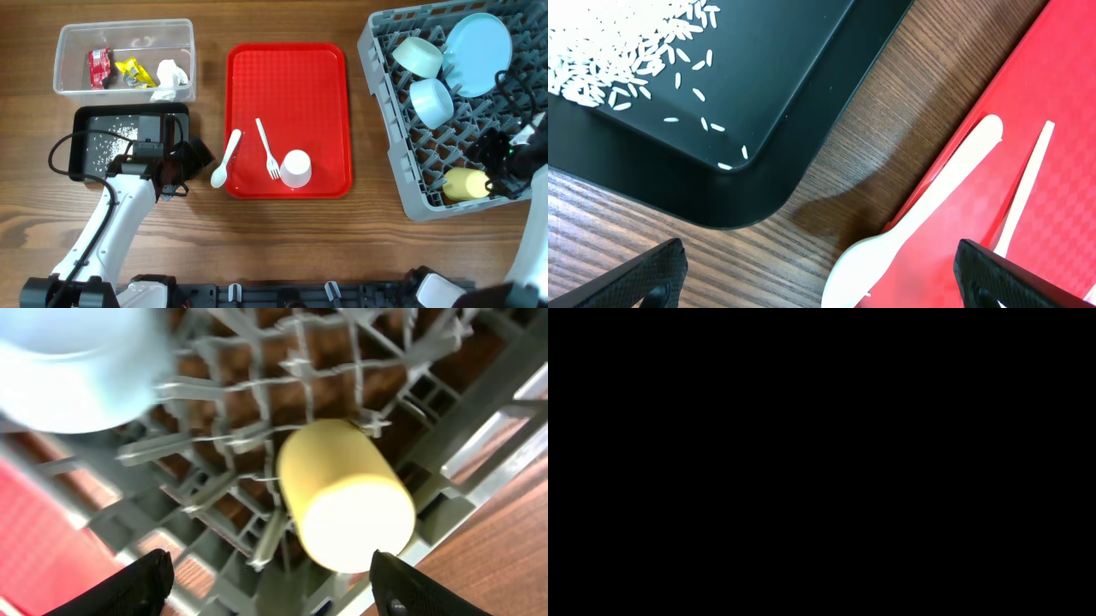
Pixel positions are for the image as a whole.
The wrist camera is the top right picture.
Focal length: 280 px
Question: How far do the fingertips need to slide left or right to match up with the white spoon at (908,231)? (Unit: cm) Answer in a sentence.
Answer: The left/right gap between the gripper fingers and the white spoon at (908,231) measures 4.9 cm to the right.

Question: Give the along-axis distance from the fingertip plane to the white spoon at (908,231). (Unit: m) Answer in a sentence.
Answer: The fingertips would draw level with the white spoon at (908,231) after a forward move of 0.051 m.

